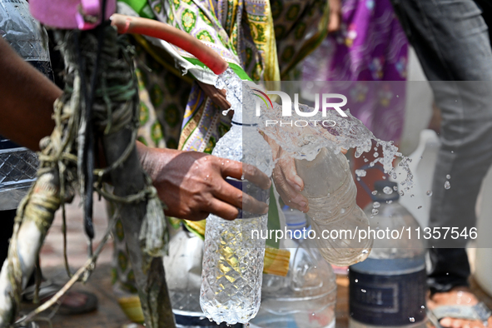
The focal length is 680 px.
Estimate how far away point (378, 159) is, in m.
1.08
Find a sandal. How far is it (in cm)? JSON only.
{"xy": [63, 307], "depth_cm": 148.4}
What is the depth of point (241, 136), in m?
1.01
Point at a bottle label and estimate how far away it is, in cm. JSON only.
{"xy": [388, 292], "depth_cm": 124.6}
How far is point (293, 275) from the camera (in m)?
1.29
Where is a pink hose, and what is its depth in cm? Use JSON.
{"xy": [171, 38], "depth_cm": 85.3}
